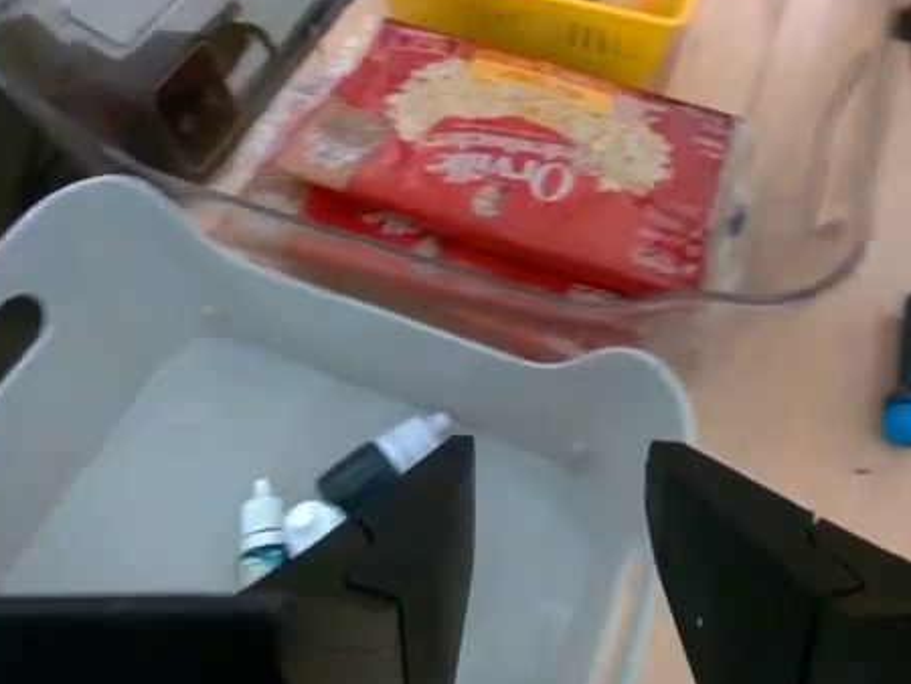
If I pad the canvas so the yellow basket @ 606,41 ends up centred, which side needs the extra padding, right or left?
Right.
If the robot kept only the right half of the image, would the part of the white bin @ 205,377 still be visible?
No.
